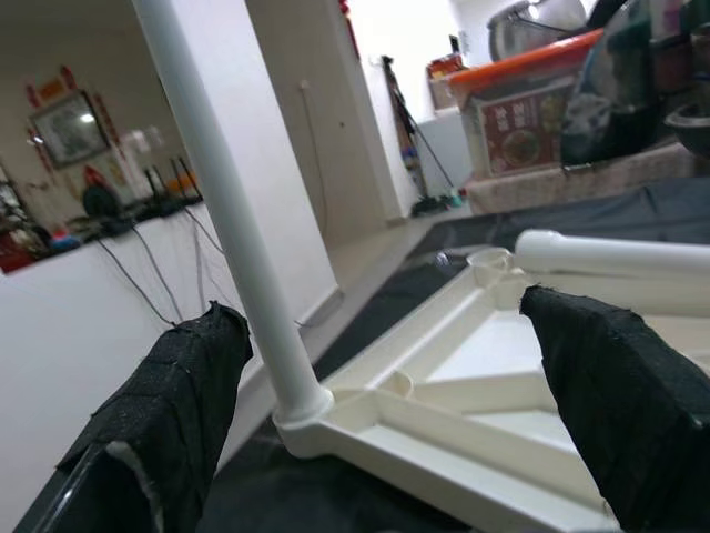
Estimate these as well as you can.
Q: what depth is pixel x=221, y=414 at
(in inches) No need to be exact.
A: 3 in
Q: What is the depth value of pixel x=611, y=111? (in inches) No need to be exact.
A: 39 in
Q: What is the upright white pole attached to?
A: The upright white pole is attached to a corner of the off-white plastic frame.
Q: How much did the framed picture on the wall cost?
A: I can't tell what the framed picture cost from this photo.
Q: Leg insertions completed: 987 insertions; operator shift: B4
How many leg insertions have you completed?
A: You gave the count as 987 insertions, so I have completed 987 leg insertions.
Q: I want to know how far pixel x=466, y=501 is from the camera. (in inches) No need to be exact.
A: 10 in
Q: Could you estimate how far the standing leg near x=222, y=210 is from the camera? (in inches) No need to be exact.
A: 11 in
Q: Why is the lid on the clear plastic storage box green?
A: The lid on the clear plastic storage box isn't green; it's orange.
